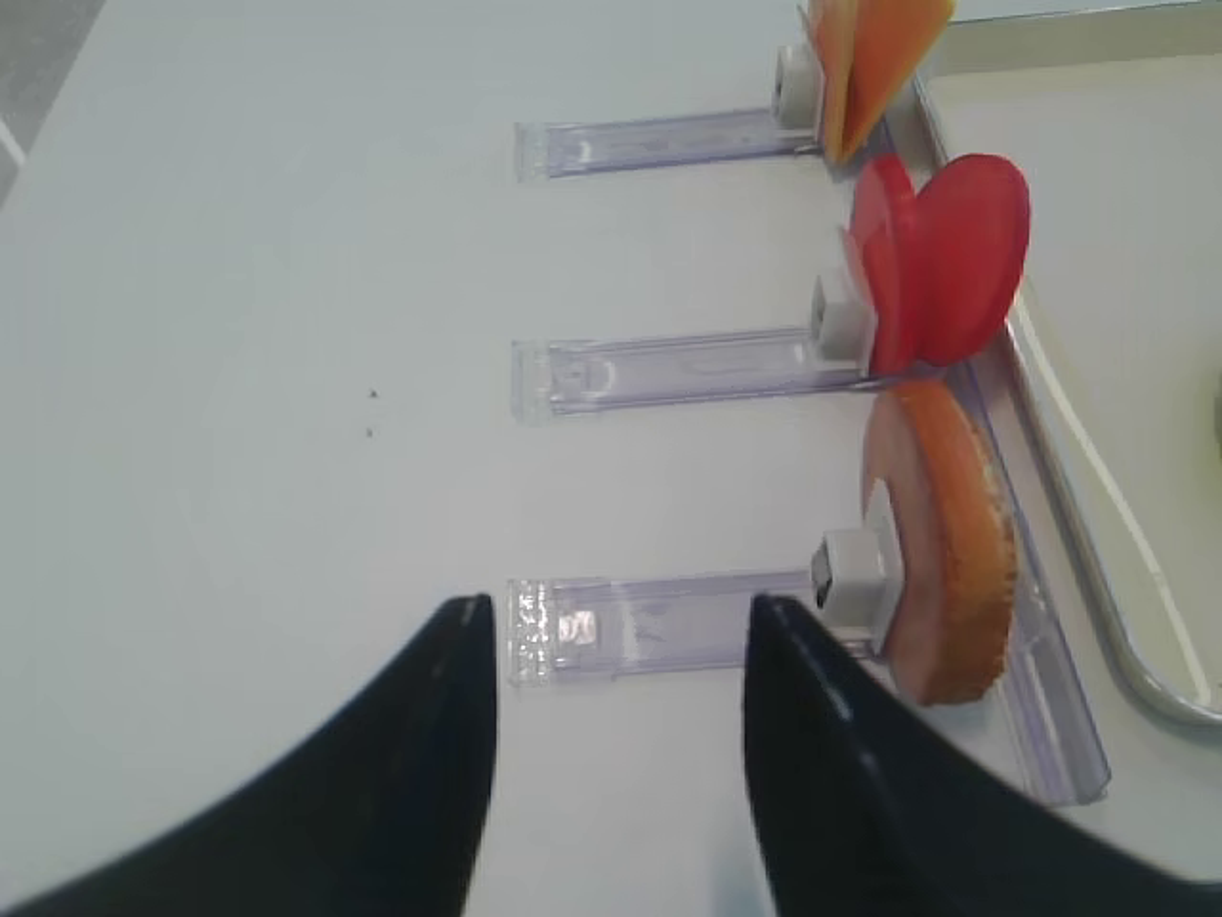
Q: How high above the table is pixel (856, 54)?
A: 5.2cm
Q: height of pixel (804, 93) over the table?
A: 2.6cm
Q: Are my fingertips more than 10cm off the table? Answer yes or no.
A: yes
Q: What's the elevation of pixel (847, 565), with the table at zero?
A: 4.4cm
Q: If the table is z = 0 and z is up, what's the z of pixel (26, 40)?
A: 2.1cm
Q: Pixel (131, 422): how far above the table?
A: 0.0cm
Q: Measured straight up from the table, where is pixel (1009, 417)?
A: 0.0cm
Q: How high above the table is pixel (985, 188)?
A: 7.6cm
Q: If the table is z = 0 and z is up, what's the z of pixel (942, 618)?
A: 7.5cm
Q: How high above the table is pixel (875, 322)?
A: 4.0cm
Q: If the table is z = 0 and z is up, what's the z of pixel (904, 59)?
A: 5.8cm
